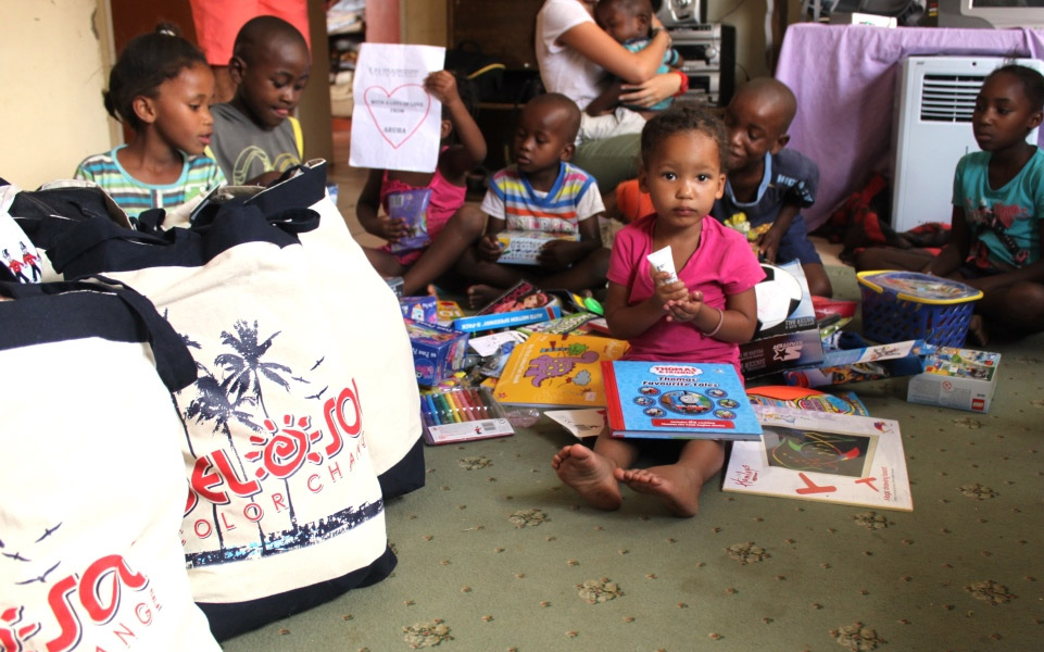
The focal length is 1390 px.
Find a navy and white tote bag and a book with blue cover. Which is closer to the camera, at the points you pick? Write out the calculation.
Navy and white tote bag: pixel (275, 398), depth ≈ 158.5 cm
Book with blue cover: pixel (677, 401), depth ≈ 194.9 cm
Comparison: 158.5 < 194.9
Answer: navy and white tote bag
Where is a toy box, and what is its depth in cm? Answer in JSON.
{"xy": [863, 364], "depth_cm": 221.8}
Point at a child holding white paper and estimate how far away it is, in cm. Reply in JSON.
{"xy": [675, 304], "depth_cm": 194.6}
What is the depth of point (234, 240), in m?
1.57
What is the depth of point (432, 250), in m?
2.79
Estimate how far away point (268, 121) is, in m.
2.57
